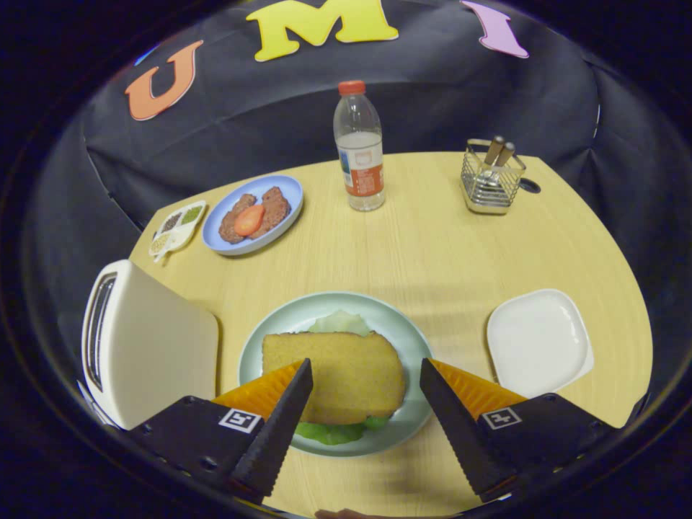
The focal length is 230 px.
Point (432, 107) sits 43.8 centimetres from the camera.
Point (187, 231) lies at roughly 39.8 centimetres from the camera.
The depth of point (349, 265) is 30.0 centimetres.
